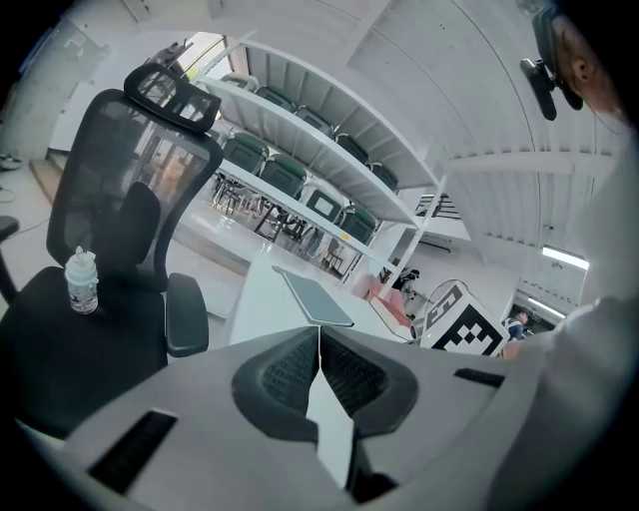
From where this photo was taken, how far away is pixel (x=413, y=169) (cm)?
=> Close to 116.4 cm.
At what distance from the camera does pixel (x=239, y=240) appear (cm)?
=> I'd estimate 98.7 cm.
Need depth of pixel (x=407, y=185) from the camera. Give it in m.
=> I'd estimate 1.462 m.
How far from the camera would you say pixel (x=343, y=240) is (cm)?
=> Depth: 100.6 cm.
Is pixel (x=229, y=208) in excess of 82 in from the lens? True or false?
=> True.
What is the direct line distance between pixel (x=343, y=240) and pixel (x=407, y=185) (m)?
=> Around 1.150 m, point to point.
